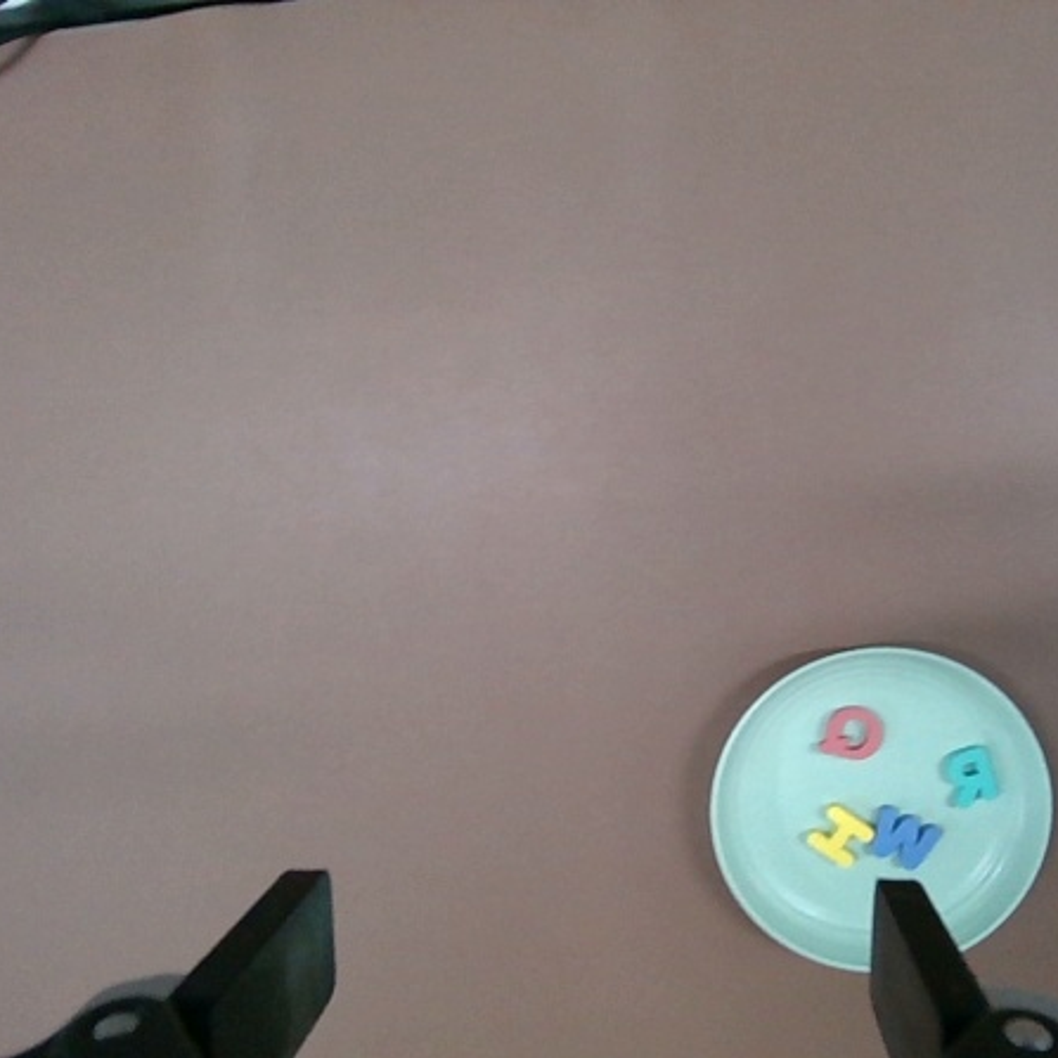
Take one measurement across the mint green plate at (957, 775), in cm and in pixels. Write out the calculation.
Real span ≈ 20.0 cm
Opposite edges: (713, 841), (1046, 769)
Span in the image = √((1046 - 713)² + (841 - 769)²) = 341 px
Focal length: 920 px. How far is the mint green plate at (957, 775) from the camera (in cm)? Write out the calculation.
Distance = focal length · real span / span in the image = 920 · 20.0 / 341 = 54.0 cm
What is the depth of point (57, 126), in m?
0.54
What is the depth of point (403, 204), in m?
0.54
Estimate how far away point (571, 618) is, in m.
0.56
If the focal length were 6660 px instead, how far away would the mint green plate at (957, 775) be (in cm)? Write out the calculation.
Distance = focal length · real span / span in the image = 6660 · 20.0 / 341 = 390.6 cm
